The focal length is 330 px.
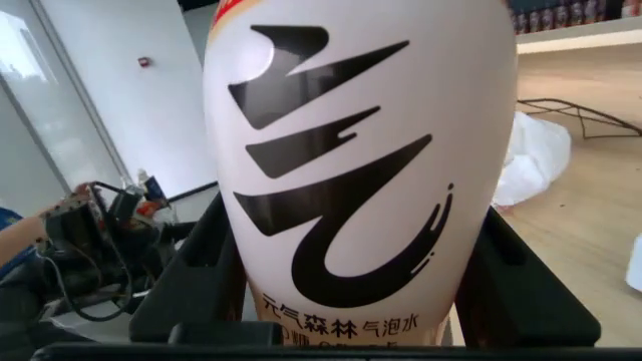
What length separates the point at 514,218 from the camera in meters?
0.452

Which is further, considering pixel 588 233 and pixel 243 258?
pixel 588 233

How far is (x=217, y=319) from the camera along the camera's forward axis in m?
0.069

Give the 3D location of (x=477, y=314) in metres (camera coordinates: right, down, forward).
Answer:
(0.039, 0.034, 0.080)

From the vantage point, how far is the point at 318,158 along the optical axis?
0.060 metres

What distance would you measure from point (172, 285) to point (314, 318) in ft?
0.110

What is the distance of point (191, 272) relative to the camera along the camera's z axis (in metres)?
0.076

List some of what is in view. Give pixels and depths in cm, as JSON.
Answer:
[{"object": "bottle", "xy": [350, 171], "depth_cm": 6.1}]

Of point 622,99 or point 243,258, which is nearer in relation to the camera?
point 243,258

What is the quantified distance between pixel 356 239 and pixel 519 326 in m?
0.036

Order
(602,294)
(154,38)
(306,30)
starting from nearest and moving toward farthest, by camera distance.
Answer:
(306,30)
(602,294)
(154,38)

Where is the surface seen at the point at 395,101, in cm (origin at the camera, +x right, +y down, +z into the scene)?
(1.3, -1.3, 5.6)

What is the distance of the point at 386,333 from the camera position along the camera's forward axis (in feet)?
0.258

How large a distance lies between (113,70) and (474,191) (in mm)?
3856

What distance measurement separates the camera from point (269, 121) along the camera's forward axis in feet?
0.197

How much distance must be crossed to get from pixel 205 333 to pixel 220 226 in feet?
0.119

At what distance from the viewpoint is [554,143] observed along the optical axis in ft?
1.573

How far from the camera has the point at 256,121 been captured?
0.200 ft
